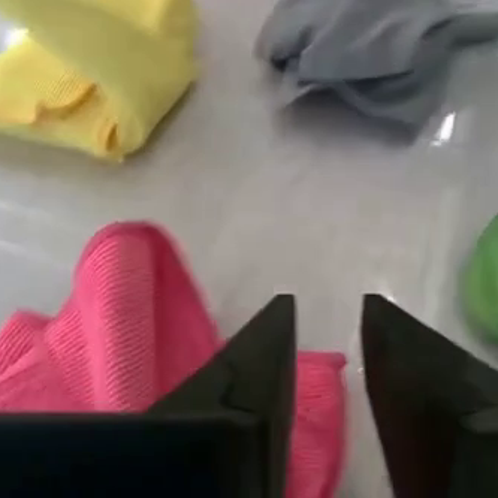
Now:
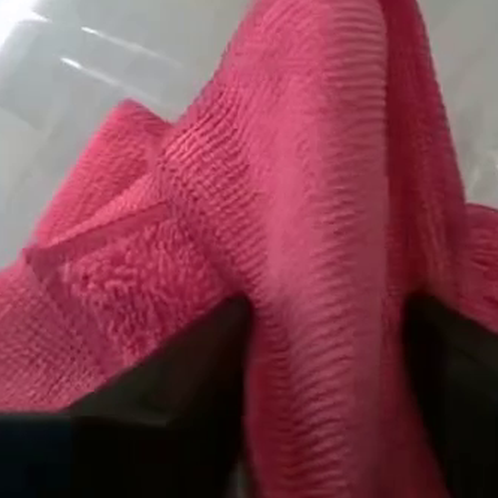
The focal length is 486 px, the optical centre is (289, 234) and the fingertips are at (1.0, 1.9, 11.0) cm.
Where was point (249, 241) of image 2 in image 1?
[86, 382]
